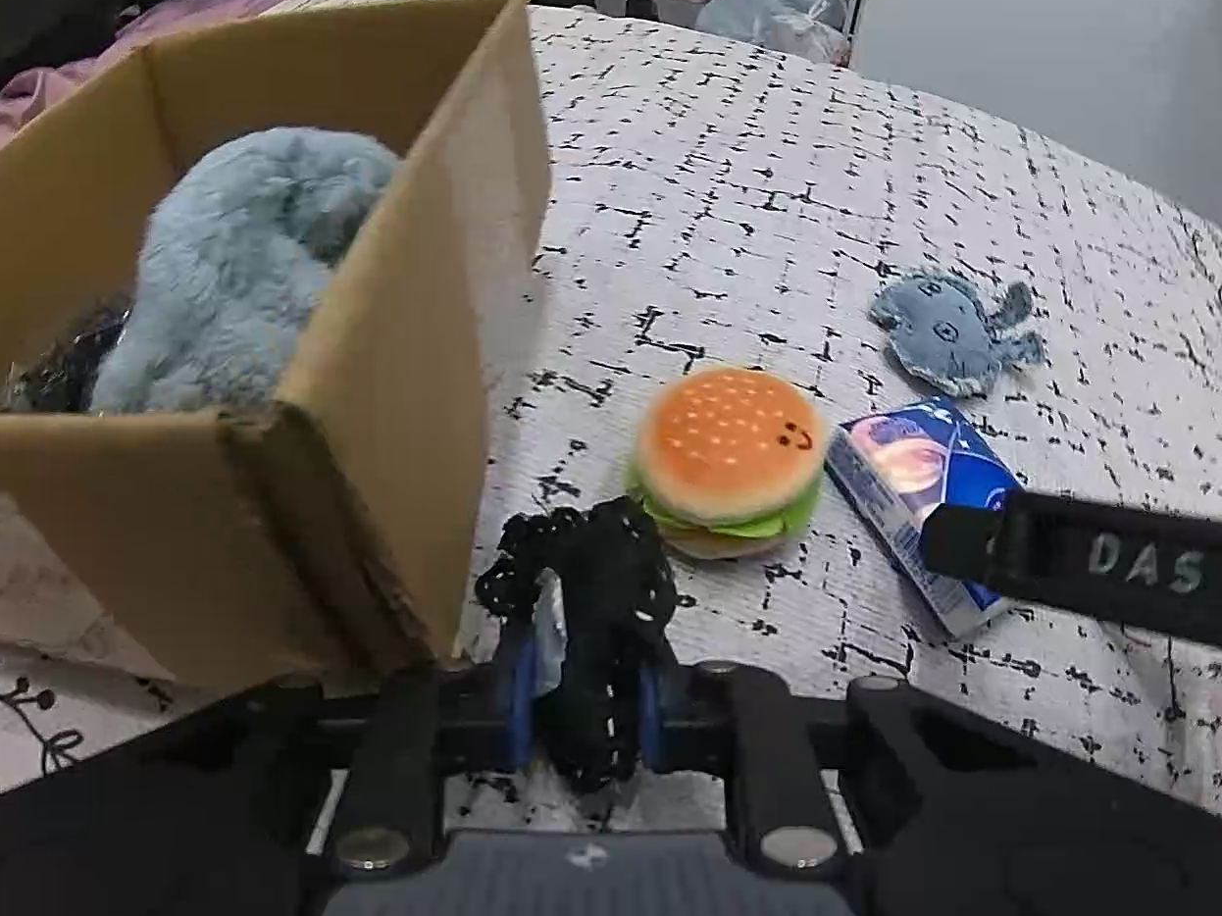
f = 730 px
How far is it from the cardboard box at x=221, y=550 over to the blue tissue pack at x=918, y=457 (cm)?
I get 18.1cm.
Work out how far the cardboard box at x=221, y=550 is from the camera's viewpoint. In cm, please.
Somewhere near 9.2cm.
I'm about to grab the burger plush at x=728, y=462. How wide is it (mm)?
47mm or so.
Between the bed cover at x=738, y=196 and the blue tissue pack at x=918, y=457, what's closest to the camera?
The blue tissue pack is the nearer one.
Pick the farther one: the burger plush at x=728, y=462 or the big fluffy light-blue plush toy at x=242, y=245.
The burger plush, by depth.
